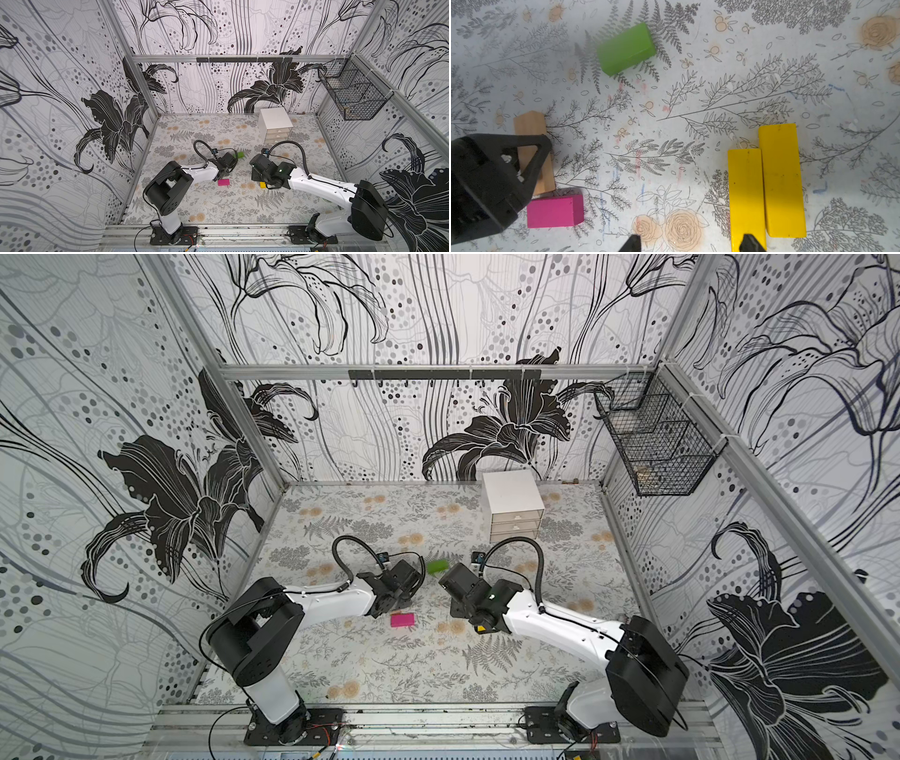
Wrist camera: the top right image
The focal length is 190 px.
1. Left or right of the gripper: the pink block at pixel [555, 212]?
Going by the photo, left.
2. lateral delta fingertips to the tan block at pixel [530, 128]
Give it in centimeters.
Probably 19.0 centimeters to the left.
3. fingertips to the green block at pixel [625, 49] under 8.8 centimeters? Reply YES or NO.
NO
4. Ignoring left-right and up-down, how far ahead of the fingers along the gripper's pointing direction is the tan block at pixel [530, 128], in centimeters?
About 13.5 centimeters, forward only.
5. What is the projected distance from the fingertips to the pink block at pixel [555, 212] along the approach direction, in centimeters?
Still 8.2 centimeters.
